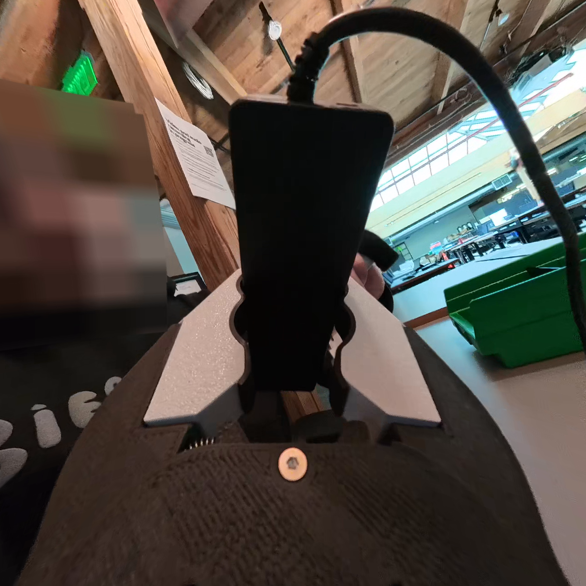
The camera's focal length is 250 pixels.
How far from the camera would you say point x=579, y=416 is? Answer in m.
around 0.212 meters
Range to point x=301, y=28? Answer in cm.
around 241.9 centimeters
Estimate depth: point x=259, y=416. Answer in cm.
around 33.9 centimeters
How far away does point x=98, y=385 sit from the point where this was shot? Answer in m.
around 0.267 meters
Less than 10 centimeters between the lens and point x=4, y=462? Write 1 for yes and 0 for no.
0
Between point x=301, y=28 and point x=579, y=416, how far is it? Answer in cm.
around 349.5 centimeters
